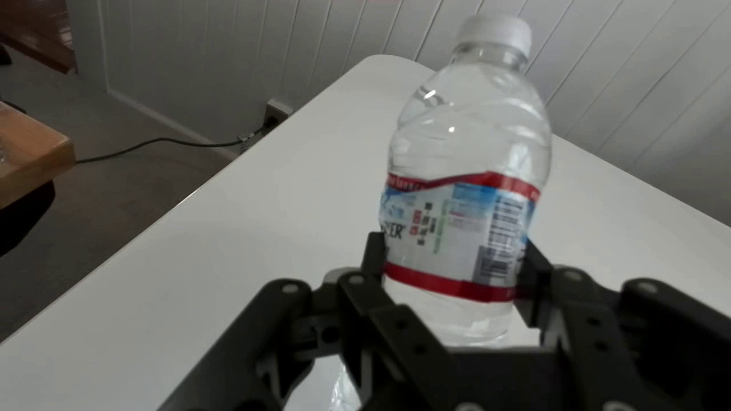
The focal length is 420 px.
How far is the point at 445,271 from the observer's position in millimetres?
141

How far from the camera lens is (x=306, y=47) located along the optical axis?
44.24 inches

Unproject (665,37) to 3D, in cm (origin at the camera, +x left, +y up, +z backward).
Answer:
(-61.4, 35.1, -86.5)

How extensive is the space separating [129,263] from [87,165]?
3.913ft

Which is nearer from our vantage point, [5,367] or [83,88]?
[5,367]

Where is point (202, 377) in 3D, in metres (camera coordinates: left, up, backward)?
(0.034, -0.035, -0.086)

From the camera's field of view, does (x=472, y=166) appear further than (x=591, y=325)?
Yes

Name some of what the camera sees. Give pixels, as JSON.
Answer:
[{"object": "cable", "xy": [189, 142]}, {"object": "clear water bottle", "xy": [471, 137]}]

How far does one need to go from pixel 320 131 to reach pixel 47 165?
23.4cm

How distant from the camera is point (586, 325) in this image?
9.5 centimetres

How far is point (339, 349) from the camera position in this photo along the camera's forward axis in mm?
121

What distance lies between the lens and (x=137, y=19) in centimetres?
125.7

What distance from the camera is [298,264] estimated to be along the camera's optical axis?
0.302m

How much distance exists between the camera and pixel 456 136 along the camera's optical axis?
0.470 feet

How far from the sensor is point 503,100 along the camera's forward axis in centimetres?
14.5

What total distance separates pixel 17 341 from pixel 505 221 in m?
0.239

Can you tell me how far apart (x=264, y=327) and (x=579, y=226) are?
46.4 centimetres

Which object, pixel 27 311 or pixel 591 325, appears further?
pixel 27 311
